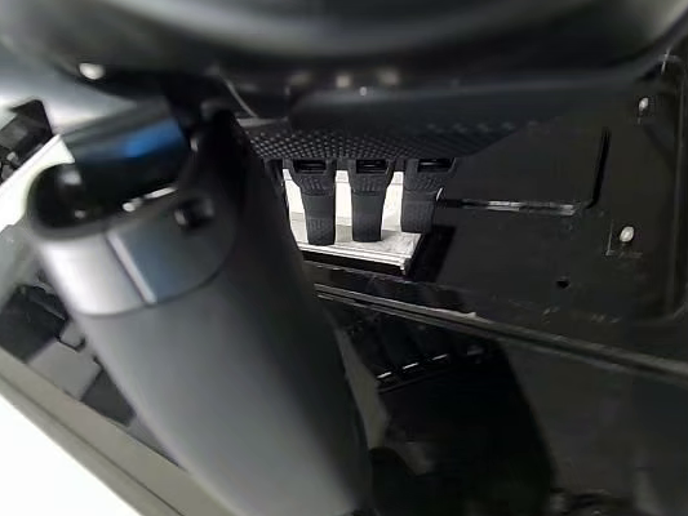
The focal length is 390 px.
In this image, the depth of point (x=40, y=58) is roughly 2 in.
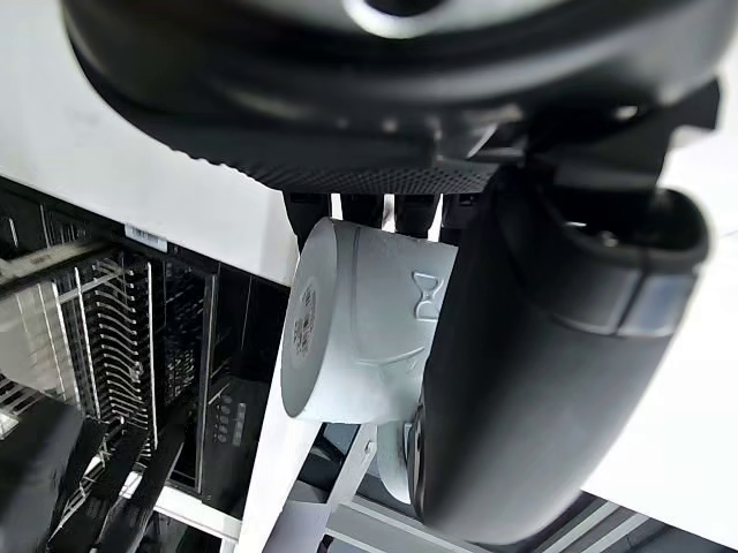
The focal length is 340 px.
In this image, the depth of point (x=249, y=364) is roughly 19 in.
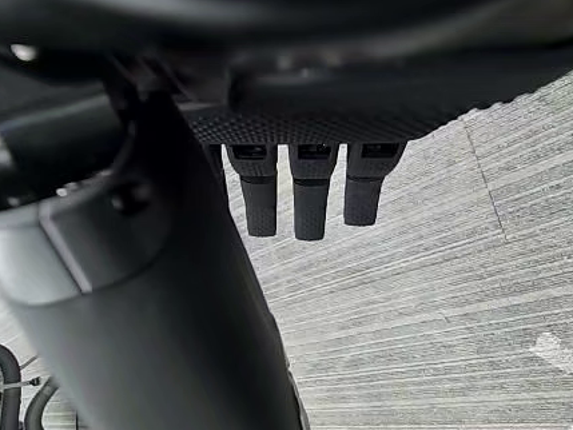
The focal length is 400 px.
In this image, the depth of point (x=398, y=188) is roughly 26 in.
